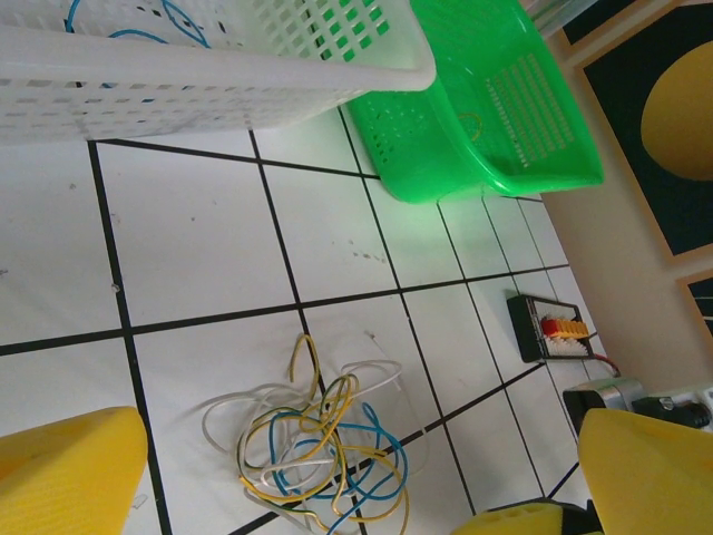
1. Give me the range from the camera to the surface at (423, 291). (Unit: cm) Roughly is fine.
36
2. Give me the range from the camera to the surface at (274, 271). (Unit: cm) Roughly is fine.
27
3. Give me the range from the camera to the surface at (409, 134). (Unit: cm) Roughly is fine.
33
